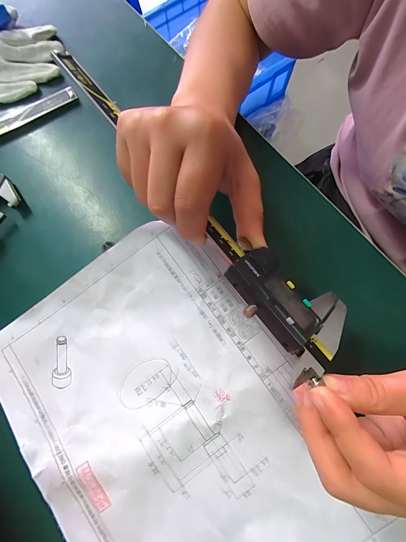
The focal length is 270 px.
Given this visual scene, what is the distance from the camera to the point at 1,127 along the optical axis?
263 millimetres

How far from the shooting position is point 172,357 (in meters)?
0.21

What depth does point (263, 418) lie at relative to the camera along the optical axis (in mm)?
203

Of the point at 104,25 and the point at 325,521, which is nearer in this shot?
the point at 325,521

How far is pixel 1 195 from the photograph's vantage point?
240mm

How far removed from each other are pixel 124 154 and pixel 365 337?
0.23 meters

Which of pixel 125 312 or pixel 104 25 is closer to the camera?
pixel 125 312

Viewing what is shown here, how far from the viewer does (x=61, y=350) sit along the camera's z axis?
219mm

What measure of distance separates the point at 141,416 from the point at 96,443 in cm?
3.7

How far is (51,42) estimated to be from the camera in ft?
0.92

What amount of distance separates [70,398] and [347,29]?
0.34 meters

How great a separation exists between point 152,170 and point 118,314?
4.83 inches

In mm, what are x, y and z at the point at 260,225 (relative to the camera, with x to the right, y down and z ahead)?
(37, -29, 178)

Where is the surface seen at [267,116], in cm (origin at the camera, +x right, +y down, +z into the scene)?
(15.3, -36.6, 64.6)

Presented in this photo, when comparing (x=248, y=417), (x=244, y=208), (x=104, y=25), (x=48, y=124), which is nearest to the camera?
(x=244, y=208)

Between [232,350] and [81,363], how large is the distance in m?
0.12

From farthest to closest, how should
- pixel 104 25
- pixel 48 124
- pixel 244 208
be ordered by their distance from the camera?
pixel 104 25
pixel 48 124
pixel 244 208

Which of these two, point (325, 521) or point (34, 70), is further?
point (34, 70)

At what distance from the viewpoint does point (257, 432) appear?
0.662ft

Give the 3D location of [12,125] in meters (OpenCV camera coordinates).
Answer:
(-0.185, -0.141, 0.265)

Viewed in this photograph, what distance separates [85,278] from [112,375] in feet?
0.26

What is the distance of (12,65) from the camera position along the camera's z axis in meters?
0.27

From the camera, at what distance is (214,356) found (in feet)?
0.69
